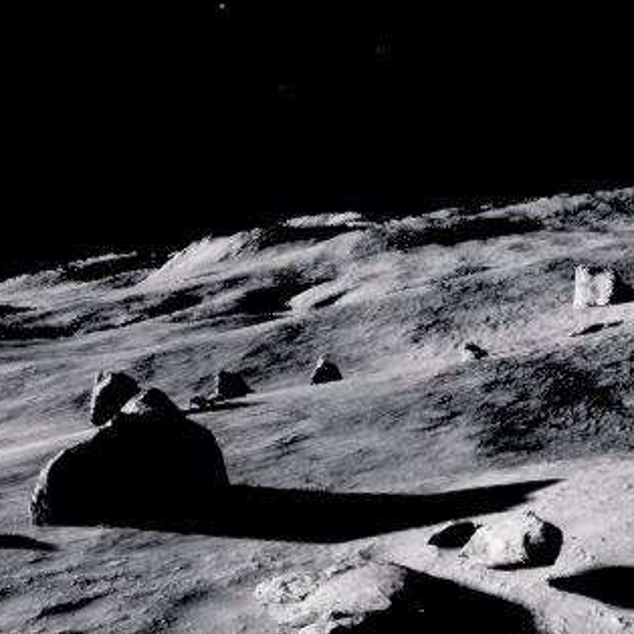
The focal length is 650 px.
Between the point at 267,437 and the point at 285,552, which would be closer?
the point at 285,552

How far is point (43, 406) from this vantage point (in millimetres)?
64732

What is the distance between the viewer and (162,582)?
762 cm

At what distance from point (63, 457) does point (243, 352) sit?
220 ft

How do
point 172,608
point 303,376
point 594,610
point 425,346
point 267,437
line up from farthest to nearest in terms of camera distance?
point 425,346 → point 303,376 → point 267,437 → point 172,608 → point 594,610

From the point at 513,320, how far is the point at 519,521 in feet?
223

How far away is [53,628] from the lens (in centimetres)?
638

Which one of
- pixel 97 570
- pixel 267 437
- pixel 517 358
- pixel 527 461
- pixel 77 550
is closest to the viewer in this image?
pixel 97 570

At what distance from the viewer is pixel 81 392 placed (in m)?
68.8

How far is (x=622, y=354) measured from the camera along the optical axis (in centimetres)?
2811

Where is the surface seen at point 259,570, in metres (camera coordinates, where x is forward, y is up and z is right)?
(7.94, -2.95, -0.64)

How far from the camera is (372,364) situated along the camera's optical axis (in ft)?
211

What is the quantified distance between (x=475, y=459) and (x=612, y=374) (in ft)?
40.9

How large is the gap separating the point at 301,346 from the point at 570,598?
71.4 meters

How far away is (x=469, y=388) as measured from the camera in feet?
78.3

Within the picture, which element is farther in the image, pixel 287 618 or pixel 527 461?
pixel 527 461

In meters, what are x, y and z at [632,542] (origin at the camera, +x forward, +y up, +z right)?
(6.78, -2.34, 3.33)

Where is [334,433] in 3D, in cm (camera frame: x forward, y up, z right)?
(1922, -334, 57)

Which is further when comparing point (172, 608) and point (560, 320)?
point (560, 320)

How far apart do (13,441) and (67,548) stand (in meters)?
42.1

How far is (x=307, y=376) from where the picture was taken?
63.2m

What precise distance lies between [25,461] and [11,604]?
14675mm

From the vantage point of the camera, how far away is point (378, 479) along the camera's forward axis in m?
13.3
